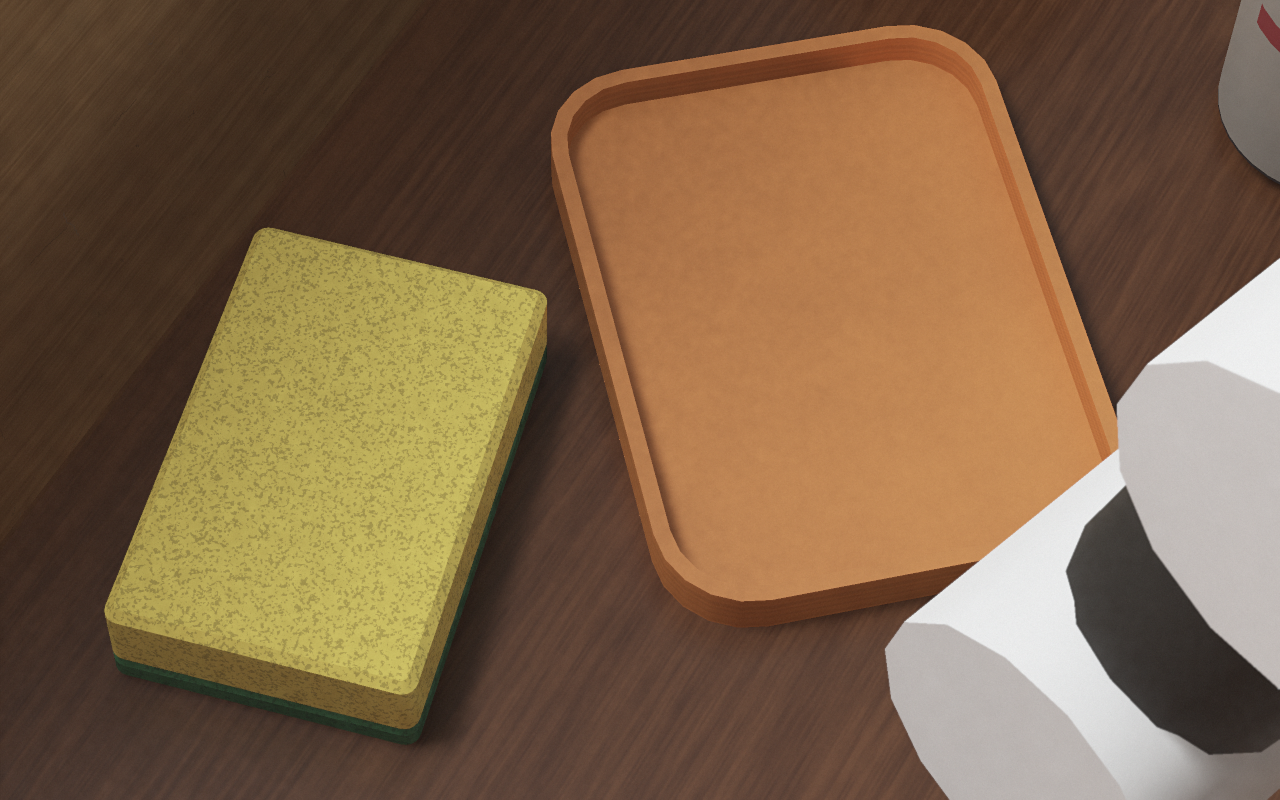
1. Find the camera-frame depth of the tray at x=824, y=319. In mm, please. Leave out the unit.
758
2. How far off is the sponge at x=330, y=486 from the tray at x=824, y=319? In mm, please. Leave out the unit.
122
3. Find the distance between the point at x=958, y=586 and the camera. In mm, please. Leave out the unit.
524
